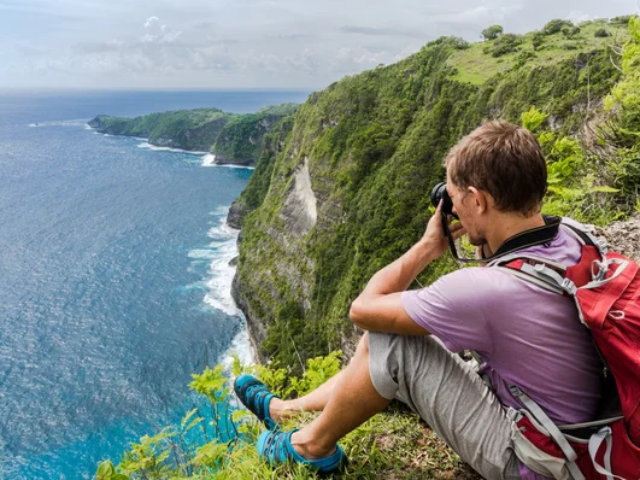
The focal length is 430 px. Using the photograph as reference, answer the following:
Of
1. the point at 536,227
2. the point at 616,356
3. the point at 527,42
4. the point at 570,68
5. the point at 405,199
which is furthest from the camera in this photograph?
the point at 527,42

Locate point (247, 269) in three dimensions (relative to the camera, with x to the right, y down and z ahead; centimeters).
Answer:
(-942, 383, 5511)

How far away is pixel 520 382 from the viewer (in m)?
2.38

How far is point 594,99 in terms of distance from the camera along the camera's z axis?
2100 cm

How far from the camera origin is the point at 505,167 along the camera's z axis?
2308mm

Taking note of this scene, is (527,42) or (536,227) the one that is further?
(527,42)

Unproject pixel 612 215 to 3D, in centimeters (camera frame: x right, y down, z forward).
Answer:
(366, -31, 550)

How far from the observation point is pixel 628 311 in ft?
6.50

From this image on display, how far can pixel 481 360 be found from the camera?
8.82ft

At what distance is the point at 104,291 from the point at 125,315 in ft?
24.6

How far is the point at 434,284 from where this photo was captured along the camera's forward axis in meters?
2.29

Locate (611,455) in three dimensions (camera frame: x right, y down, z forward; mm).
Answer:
(1394, 1030, 2103)

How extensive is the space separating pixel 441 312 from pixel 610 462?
103 cm

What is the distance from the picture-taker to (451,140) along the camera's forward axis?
41141 mm

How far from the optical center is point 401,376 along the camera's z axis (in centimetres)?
257

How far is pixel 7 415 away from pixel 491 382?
47568mm

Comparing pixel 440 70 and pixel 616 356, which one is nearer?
pixel 616 356

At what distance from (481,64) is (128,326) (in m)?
52.1

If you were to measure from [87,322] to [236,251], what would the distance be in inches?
1001

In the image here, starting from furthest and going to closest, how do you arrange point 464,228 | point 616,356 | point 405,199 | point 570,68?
point 405,199 > point 570,68 > point 464,228 > point 616,356

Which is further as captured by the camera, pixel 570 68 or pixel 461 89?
pixel 461 89

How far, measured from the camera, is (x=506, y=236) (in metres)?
2.47

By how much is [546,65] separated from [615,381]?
1623 inches
